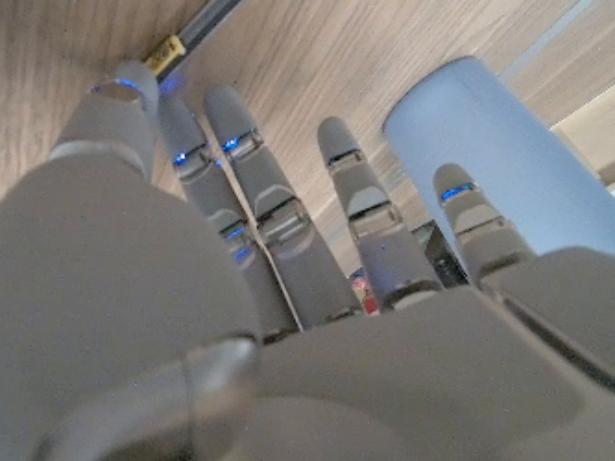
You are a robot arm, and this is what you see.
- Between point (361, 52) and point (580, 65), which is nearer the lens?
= point (361, 52)
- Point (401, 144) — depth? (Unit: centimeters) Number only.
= 28.2
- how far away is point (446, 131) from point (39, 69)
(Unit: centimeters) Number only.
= 21.9
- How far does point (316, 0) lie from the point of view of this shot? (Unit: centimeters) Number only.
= 15.8
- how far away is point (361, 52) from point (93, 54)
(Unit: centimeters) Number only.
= 12.9
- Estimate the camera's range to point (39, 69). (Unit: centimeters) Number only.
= 11.3
